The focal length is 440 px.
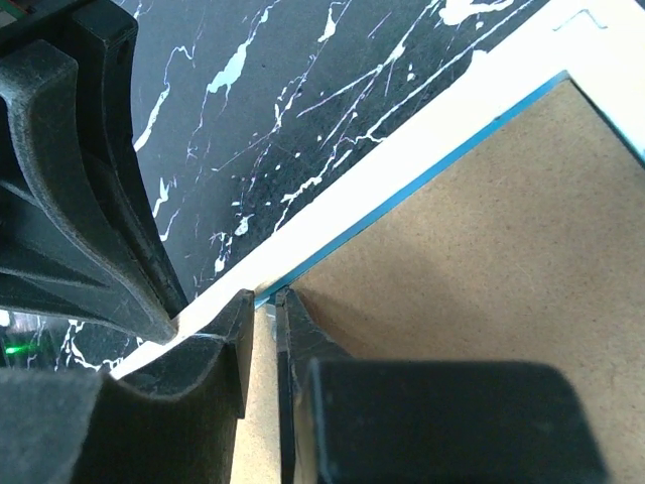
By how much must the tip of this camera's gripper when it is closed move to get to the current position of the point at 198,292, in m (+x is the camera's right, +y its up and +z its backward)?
(-0.038, -0.005, -0.054)

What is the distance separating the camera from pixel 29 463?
0.089ft

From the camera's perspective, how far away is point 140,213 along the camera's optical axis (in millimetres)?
154

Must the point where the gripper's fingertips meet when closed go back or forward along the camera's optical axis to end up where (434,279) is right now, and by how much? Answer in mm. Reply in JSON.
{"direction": "back", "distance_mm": 28}

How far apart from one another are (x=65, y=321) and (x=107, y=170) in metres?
0.209

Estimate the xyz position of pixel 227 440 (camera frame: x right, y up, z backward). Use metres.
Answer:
(-0.019, -0.039, -0.085)

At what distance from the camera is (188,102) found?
207mm

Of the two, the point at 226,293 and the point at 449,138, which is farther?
the point at 226,293

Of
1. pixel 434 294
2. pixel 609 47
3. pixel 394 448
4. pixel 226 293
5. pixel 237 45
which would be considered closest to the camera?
pixel 394 448

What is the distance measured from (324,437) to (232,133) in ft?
0.565

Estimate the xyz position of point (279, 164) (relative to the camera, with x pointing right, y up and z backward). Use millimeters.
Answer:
(-17, 30, -171)

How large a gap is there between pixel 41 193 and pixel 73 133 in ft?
0.058

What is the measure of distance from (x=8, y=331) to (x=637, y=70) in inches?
18.08

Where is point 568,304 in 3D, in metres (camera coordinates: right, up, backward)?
(0.054, -0.014, -0.101)

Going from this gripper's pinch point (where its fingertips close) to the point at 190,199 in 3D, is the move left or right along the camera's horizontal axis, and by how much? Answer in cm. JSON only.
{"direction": "left", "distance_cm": 4.2}

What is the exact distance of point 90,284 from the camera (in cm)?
14.8

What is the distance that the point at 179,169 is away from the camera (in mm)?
211

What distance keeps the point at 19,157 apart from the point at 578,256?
0.427 feet

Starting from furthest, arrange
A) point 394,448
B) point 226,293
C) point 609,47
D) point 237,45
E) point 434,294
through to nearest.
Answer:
point 237,45 → point 226,293 → point 434,294 → point 609,47 → point 394,448

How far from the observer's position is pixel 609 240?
97 millimetres

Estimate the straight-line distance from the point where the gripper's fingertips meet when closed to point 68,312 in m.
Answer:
0.077

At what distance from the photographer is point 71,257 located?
141 mm

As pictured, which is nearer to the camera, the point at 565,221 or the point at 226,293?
the point at 565,221

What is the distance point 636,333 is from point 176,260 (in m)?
0.180

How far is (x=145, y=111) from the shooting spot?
23.0 centimetres

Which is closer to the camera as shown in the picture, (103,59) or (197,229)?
(103,59)

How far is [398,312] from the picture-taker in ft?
0.416
